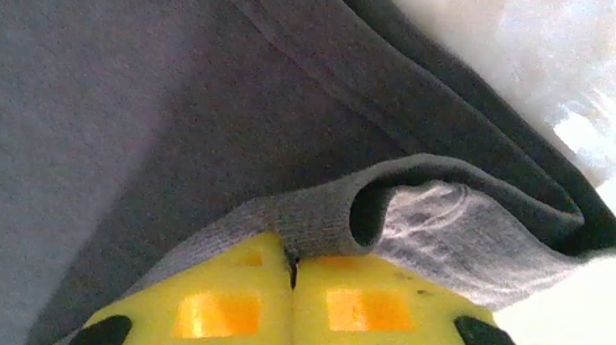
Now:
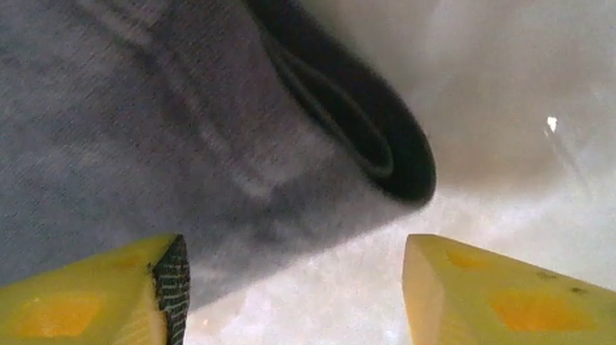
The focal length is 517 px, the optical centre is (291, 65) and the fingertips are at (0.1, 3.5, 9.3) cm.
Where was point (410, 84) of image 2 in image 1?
[488, 68]
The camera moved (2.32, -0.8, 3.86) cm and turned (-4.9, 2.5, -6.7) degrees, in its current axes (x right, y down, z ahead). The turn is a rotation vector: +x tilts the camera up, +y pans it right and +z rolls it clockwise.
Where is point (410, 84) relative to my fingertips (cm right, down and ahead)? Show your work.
Match in image 1: (488, 68)
Lens distortion: small
Corrected for the turn = (488, 68) rotated by (4.9, -2.5, 6.7) degrees = (464, 45)
Disparity in x = 464 - 410 = 54 px
Pixels from centre = 464 - 291 = 173 px
Depth = (focal length · move right - pixels from centre · move ahead) / disparity = (517 · 2.32 - 173 · 3.86) / 54 = (1199.44 - 667.78) / 54 = 531.66 / 54 = 9.8 cm
Right of the camera = (x - centre x) · depth / focal length = (410 - 291) · 9.8 / 517 = 2.3 cm
Down from the camera = (y - centre y) · depth / focal length = (84 - 65) · 9.8 / 517 = 0.4 cm
Offset = (right, down, depth) - fingertips = (2.3, 0.4, 9.8) - (0.1, 3.5, 9.3) = (2.2, -3.1, 0.5) cm
Between the fingers? no
